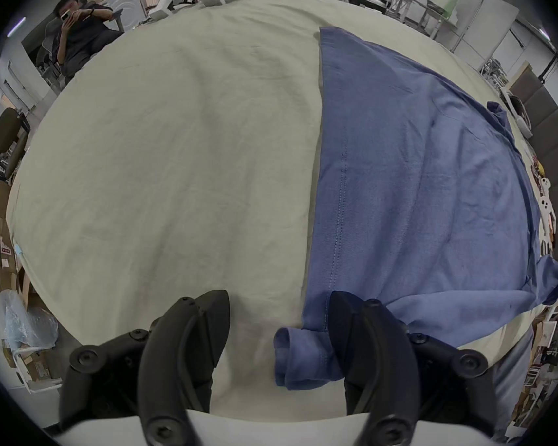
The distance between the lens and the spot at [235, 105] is 14.1 cm.
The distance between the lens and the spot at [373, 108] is 14.7 cm.
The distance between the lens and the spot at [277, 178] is 12.6 cm.
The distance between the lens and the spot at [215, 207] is 11.9 cm.
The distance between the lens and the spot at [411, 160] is 13.4 cm.
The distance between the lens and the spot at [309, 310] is 11.7 cm.
